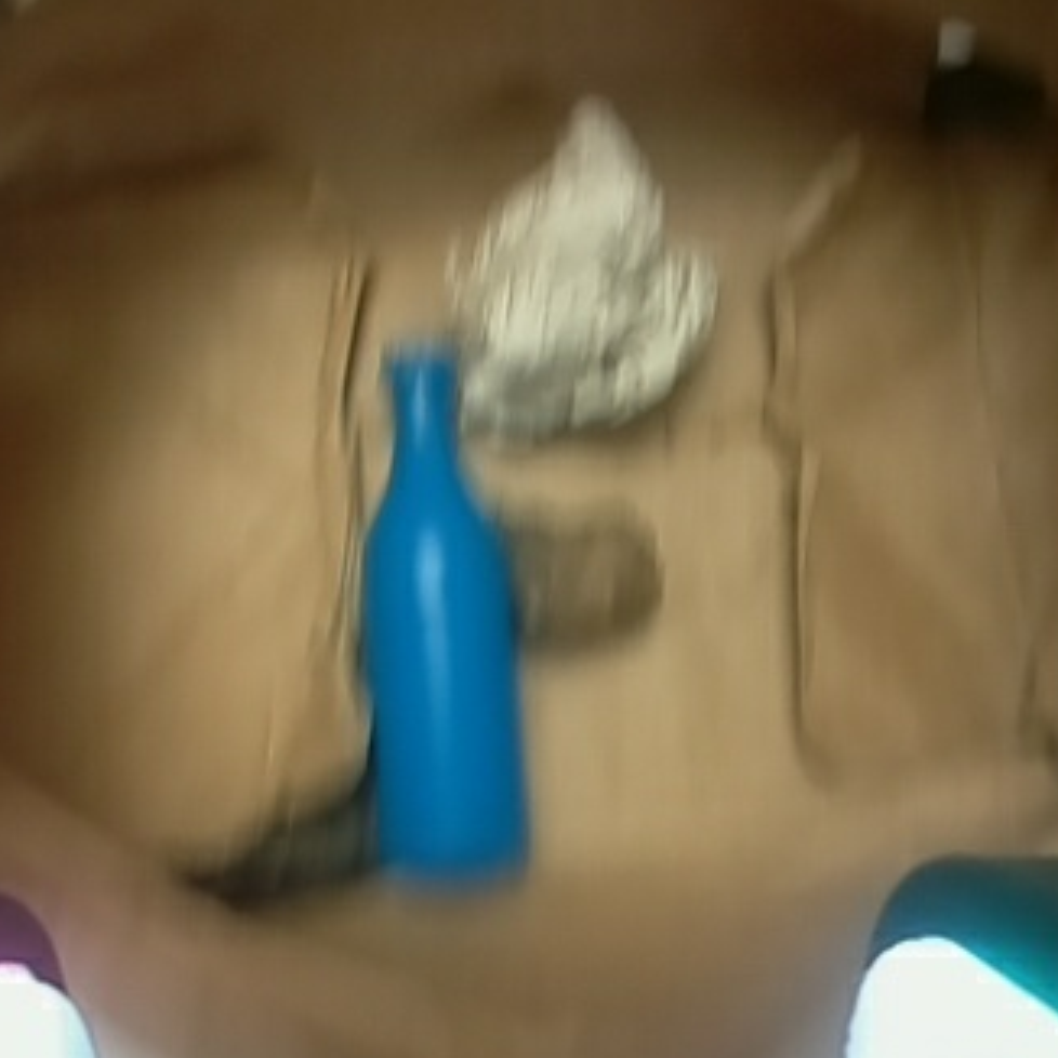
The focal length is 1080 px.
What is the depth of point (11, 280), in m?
0.245
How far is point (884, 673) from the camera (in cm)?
23.5
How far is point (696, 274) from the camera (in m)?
0.227
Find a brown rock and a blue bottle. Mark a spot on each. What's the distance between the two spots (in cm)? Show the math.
Brown rock: at (582, 579), depth ~ 22.0 cm
Blue bottle: at (442, 660), depth ~ 21.8 cm
Difference across the image ~ 3.3 cm
Depth difference = 22.0 - 21.8 = 0.2 cm
Total distance = sqrt(difference across the image**2 + depth difference**2) = sqrt(3.3**2 + 0.2**2) = 3.3 cm
